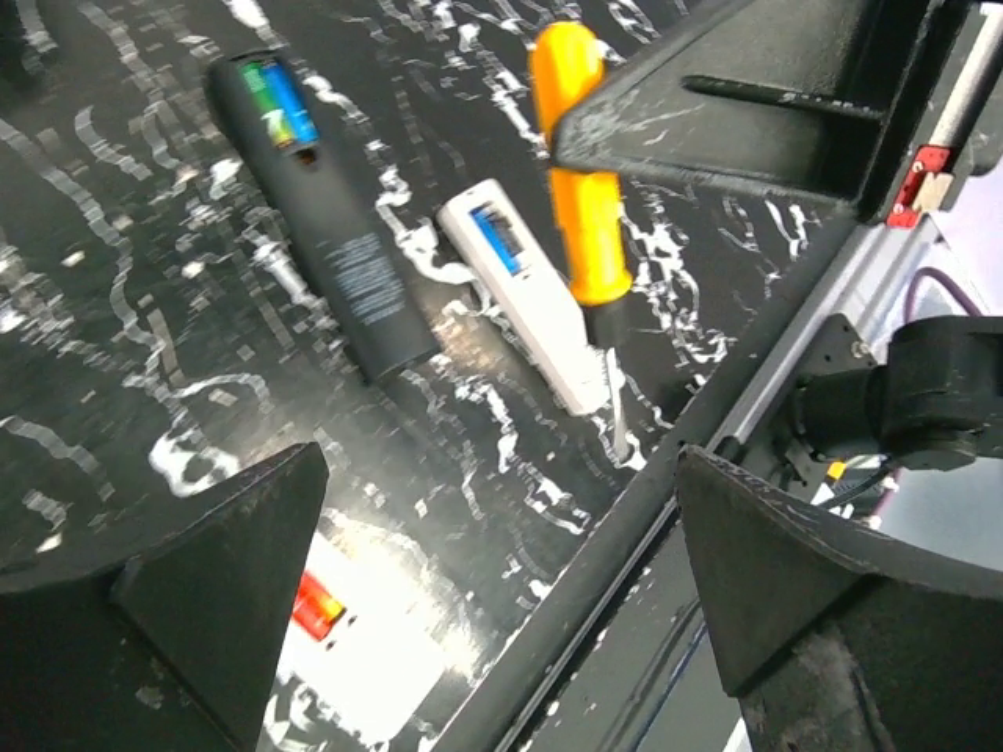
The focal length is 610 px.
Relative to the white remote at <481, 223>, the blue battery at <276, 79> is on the left in the image.
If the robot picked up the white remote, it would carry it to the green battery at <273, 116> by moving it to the left in the frame.
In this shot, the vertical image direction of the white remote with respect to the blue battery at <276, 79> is down.
